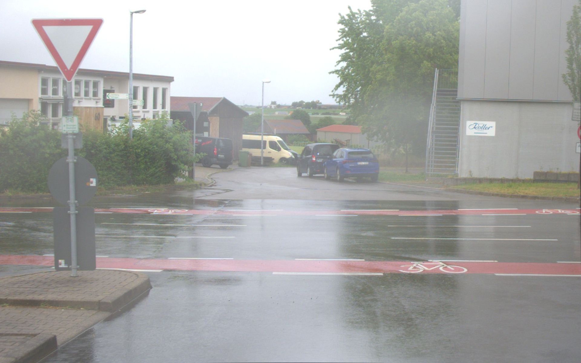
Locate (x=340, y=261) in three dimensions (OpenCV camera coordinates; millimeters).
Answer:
(794, 1273, 15922)

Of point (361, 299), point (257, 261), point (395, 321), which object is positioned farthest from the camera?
point (257, 261)

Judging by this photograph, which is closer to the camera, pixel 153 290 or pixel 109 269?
pixel 153 290

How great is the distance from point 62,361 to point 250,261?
793 cm

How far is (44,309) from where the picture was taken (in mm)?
10397

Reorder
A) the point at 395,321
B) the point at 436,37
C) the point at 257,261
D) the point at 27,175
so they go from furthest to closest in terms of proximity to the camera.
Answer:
the point at 436,37, the point at 27,175, the point at 257,261, the point at 395,321

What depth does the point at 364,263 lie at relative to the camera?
15.6 metres

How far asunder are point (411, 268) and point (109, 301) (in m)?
5.89

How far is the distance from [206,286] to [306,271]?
2983 millimetres

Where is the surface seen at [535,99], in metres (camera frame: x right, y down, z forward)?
(10.23, -3.20, 42.94)

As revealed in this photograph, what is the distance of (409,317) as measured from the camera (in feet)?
33.4

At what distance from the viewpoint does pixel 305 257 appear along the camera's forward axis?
16.2m

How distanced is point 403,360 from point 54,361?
270cm

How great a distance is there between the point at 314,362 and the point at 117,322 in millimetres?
2906

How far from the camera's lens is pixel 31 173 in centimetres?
3186

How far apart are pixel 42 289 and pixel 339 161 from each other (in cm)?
3578

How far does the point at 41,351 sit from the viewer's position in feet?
25.7

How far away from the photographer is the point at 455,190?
37.4 meters

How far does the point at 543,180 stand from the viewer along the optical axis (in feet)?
124

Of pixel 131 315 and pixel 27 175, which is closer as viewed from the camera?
pixel 131 315

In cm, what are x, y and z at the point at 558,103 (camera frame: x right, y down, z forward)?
(1118, -306, 4292)

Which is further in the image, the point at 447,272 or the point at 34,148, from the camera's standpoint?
the point at 34,148

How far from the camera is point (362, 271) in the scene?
14.9 meters
